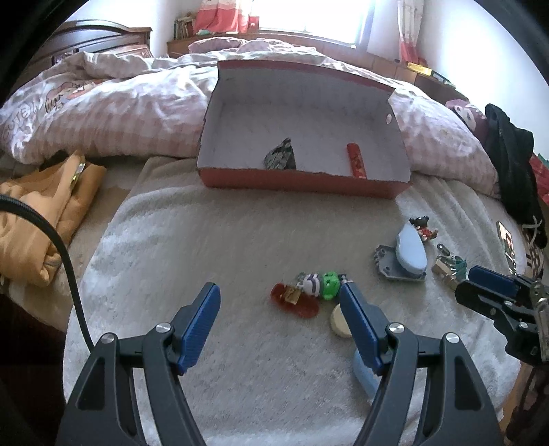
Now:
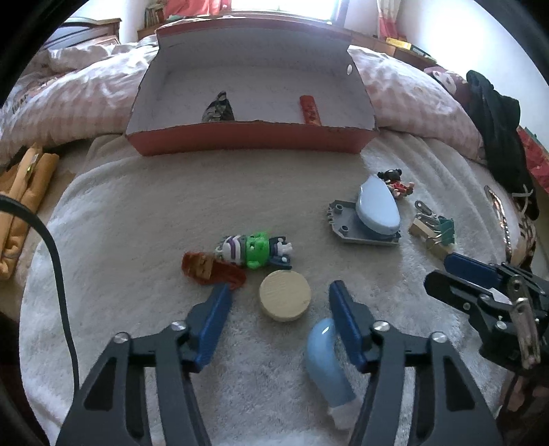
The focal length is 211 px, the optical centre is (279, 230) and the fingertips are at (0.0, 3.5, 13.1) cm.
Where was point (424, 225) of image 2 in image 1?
[444, 264]
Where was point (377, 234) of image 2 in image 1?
[410, 273]
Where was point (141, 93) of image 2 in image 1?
[206, 126]
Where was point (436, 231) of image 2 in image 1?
[452, 269]
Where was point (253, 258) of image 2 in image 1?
[328, 292]
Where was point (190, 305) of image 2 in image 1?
[276, 327]
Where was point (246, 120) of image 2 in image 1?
[311, 171]
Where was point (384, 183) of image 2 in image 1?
[415, 229]
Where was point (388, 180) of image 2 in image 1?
[418, 227]
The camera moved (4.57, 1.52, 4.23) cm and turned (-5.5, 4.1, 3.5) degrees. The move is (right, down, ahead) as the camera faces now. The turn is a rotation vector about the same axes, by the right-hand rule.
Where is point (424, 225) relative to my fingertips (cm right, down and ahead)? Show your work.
In image 1: (444, 264)
Lens distortion: too large to triangulate
Depth ≈ 16.6 cm
Right of the camera ≈ 13.9 cm
Down from the camera ≈ -0.5 cm
Offset = (right, down, depth) - fingertips = (13.9, -0.5, 16.6) - (0.0, 3.5, 13.1) = (13.9, -4.0, 3.5) cm
Is that point where the fingertips would close? no
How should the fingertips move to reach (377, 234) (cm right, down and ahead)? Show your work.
In image 1: (410, 273)
Lens distortion: too large to triangulate
Depth ≈ 15.5 cm
Right of the camera ≈ 7.8 cm
Down from the camera ≈ 0.3 cm
Offset = (right, down, depth) - fingertips = (7.8, 0.3, 15.5) - (0.0, 3.5, 13.1) = (7.8, -3.2, 2.4) cm
Is that point where the fingertips would close? no
